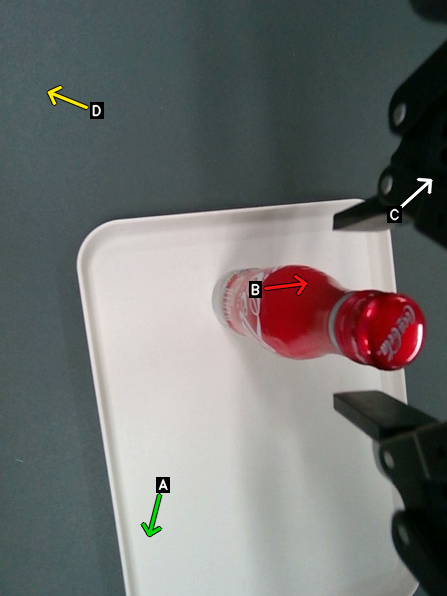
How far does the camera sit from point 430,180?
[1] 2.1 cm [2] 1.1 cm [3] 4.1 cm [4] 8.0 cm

[4] 8.0 cm

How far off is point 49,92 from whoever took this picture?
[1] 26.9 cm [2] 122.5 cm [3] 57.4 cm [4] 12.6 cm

[1] 26.9 cm

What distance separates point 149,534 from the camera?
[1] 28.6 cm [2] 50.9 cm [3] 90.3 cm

[1] 28.6 cm

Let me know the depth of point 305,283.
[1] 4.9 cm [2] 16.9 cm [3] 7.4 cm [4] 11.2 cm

[2] 16.9 cm

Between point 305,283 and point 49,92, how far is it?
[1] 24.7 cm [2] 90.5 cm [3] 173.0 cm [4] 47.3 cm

[1] 24.7 cm

